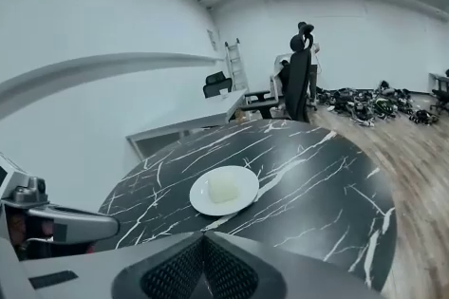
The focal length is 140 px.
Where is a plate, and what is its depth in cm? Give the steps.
Location: (202, 197)
Opposite edges: (189, 197), (258, 184)
Size in the image = sqrt((258 - 189)^2 + (197 - 184)^2) = 70 px
Physical size ≈ 15.2 cm
Depth = focal length * physical size / size in the image = 140 * 15.2 / 70 = 30.4 cm
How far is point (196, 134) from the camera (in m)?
0.710
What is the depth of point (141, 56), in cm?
128.1
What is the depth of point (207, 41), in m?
2.644
